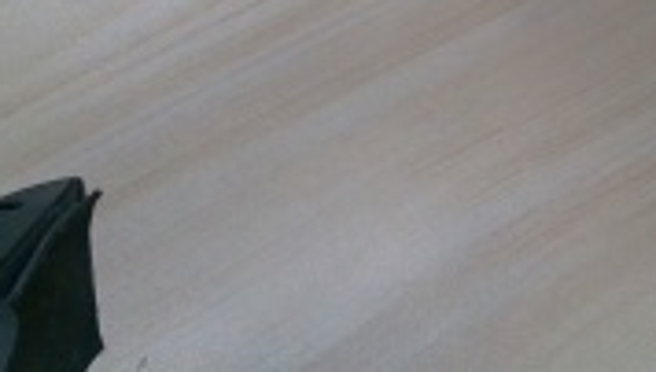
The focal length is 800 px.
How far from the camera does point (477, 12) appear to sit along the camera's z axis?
19.0 cm

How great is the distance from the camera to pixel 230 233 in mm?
150

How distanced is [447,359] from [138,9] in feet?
0.330

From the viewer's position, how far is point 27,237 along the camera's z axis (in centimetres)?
7.8

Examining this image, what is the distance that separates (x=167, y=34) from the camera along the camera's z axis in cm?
17.4

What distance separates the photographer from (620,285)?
0.510 feet

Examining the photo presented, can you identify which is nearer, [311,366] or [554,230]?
[311,366]

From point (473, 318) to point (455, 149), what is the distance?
0.124 feet

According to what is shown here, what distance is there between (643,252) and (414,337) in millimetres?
51

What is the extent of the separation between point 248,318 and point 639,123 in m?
0.098

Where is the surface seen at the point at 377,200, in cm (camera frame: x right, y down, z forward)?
(1.0, 0.3, 15.8)

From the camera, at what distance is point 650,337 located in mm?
150

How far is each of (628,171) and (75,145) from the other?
11.4cm

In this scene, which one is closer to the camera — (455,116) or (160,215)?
(160,215)

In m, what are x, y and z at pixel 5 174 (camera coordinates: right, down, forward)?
(-0.061, -0.002, 0.150)

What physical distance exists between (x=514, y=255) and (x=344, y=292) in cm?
3.5

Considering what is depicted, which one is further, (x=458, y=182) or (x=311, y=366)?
(x=458, y=182)

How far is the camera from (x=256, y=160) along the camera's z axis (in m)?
0.160

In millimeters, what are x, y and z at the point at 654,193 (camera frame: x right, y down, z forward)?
(68, 2, 169)

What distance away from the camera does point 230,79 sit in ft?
0.557

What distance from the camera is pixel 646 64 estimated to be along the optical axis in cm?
18.9
